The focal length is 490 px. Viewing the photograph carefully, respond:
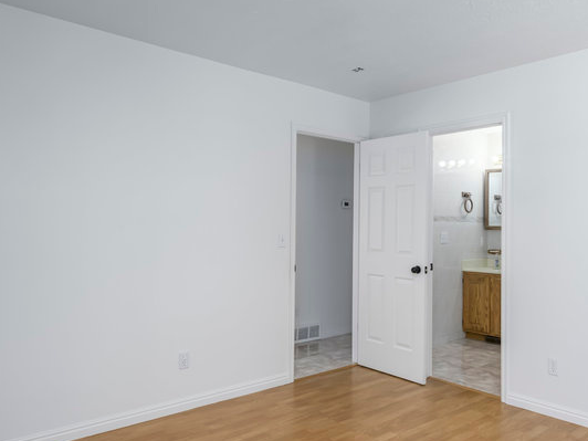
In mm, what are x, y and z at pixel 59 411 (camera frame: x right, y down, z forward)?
(-1388, 1147, 3124)

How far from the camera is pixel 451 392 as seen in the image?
3771 mm

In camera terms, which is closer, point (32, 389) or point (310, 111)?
point (32, 389)

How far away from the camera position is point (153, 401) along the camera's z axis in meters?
3.48

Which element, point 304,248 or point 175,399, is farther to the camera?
point 304,248

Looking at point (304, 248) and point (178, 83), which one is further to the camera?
point (304, 248)

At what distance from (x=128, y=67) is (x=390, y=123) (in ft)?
7.60

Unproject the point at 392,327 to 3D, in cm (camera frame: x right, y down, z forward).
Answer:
(89, 95, 427)

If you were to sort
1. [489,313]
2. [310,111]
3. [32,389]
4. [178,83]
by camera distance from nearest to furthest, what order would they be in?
[32,389] → [178,83] → [310,111] → [489,313]

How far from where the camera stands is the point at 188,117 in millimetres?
3633

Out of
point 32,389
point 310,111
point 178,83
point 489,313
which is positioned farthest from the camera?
point 489,313

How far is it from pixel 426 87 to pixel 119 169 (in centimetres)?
256

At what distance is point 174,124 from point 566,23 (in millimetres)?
2636

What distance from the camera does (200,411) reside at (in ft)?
11.7

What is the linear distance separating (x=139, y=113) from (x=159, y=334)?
59.6 inches

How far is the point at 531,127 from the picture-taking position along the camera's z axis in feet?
11.2

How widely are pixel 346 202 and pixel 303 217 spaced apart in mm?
647

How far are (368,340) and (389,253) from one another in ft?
2.85

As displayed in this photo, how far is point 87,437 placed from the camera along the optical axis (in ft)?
10.5

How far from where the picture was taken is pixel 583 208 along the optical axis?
3.12 metres

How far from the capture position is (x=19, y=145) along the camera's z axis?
118 inches

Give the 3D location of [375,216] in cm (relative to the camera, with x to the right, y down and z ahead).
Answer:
(77, -4, 449)

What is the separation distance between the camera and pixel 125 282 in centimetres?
335
